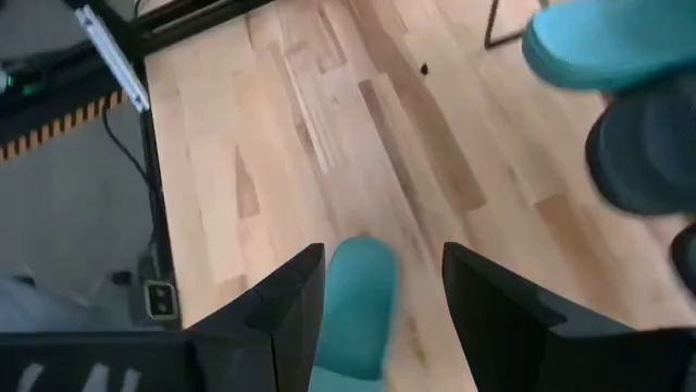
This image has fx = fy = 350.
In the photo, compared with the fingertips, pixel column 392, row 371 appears lower.
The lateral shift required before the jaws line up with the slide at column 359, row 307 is 0.6 centimeters left.
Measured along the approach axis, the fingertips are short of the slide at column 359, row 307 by 21.7 centimeters.
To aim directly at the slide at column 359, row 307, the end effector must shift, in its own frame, down.
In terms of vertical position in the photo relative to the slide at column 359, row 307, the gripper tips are further up.
